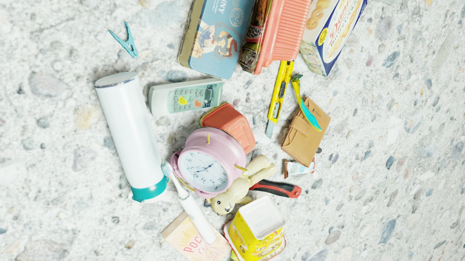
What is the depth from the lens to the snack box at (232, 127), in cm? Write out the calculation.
Opposite edges: (204, 115), (255, 146)
True size across the view ~ 11.3 cm
Size in the image = sqrt((255 - 204)**2 + (146 - 115)**2) = 60 px
Focal length ~ 330 px
Distance = focal length * true size / size in the image = 330 * 11.3 / 60 = 62.2 cm
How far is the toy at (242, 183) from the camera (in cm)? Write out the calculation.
Opposite edges: (216, 213), (273, 163)
True size across the view ~ 15.4 cm
Size in the image = sqrt((273 - 216)**2 + (213 - 163)**2) = 76 px
Distance = focal length * true size / size in the image = 330 * 15.4 / 76 = 66.9 cm
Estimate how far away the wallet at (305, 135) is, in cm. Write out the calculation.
Opposite edges: (319, 107), (293, 158)
True size across the view ~ 13.1 cm
Size in the image = sqrt((319 - 293)**2 + (158 - 107)**2) = 57 px
Distance = focal length * true size / size in the image = 330 * 13.1 / 57 = 75.8 cm
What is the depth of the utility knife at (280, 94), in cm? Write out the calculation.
Opposite edges: (288, 61), (268, 137)
True size across the view ~ 16.7 cm
Size in the image = sqrt((288 - 268)**2 + (137 - 61)**2) = 79 px
Distance = focal length * true size / size in the image = 330 * 16.7 / 79 = 69.8 cm
